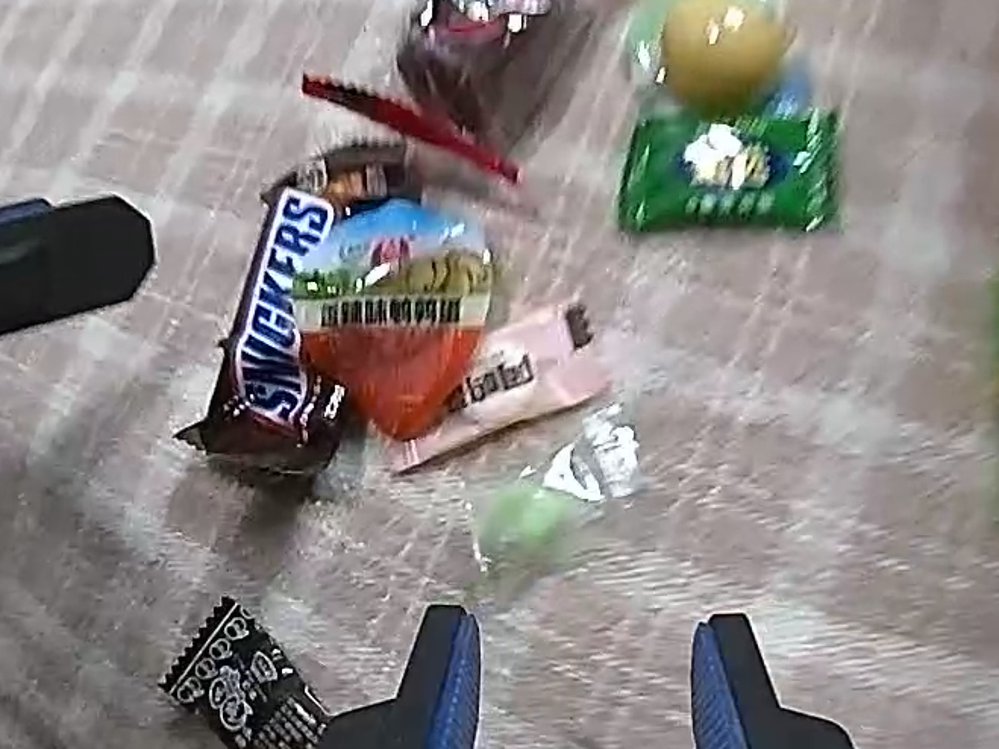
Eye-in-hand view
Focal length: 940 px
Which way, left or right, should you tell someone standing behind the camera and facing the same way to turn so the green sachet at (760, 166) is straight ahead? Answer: Right
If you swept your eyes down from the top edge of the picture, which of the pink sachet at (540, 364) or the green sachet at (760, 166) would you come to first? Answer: The green sachet
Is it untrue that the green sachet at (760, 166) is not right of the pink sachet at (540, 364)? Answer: Yes
